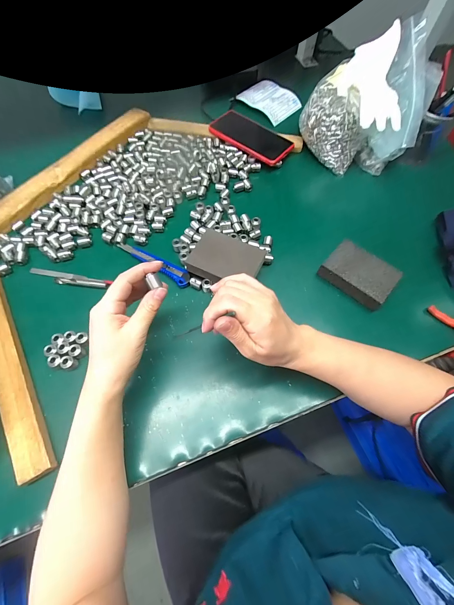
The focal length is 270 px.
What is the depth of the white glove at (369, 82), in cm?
44.4
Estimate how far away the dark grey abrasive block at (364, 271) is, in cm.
40.1
